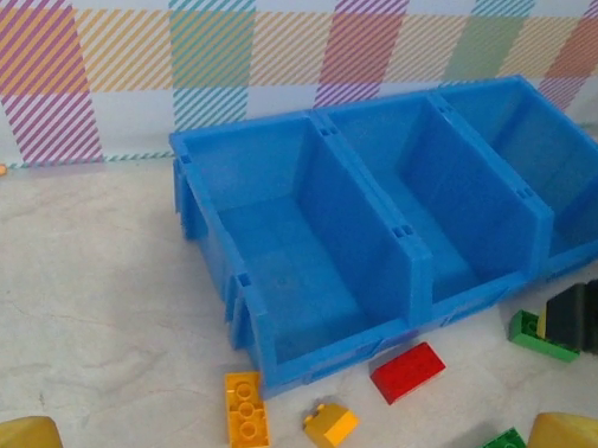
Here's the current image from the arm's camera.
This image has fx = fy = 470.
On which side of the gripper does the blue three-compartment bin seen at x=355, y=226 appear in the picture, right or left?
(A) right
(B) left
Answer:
A
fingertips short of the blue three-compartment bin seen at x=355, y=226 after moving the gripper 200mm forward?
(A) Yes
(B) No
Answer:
A
